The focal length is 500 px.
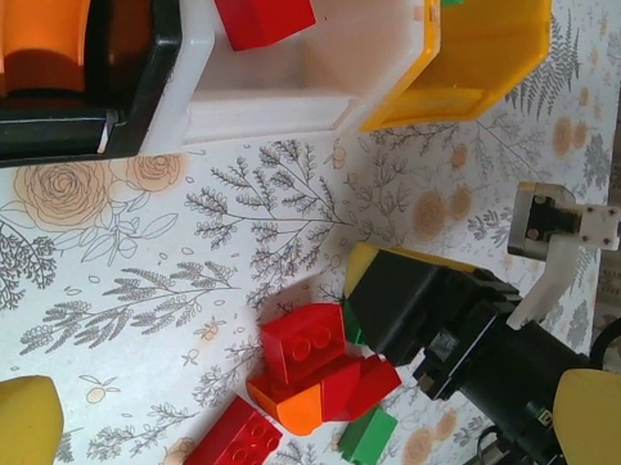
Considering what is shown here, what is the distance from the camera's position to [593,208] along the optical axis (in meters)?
0.249

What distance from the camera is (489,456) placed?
0.520 m

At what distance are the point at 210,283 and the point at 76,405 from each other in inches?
3.38

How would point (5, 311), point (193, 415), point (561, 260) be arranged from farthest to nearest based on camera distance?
point (193, 415) > point (561, 260) > point (5, 311)

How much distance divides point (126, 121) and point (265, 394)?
175 mm

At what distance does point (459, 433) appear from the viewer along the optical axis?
1.559 feet

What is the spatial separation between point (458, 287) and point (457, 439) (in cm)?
27.7

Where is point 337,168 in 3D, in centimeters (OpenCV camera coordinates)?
(1.7, -4.0, 31.5)

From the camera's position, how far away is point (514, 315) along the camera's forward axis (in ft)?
0.851

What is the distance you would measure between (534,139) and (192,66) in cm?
39.3

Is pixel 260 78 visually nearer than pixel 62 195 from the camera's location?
No

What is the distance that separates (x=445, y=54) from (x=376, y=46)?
0.126 meters

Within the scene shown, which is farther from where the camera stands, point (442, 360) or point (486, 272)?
point (486, 272)

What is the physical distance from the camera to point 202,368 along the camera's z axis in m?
0.278

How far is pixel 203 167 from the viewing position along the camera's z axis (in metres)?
0.255

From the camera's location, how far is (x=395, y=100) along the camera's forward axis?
0.264 m

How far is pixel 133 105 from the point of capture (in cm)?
17.2

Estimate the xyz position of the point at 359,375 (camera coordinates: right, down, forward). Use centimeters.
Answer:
(3.1, 9.2, 32.5)

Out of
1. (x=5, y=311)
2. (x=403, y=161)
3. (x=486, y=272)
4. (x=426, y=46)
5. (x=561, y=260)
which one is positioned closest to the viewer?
(x=5, y=311)

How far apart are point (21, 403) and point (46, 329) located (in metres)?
0.156

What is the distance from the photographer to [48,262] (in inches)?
8.48

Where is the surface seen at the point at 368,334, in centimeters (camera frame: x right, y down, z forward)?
(3.2, 5.7, 28.2)

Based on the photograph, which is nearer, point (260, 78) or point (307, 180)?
point (260, 78)
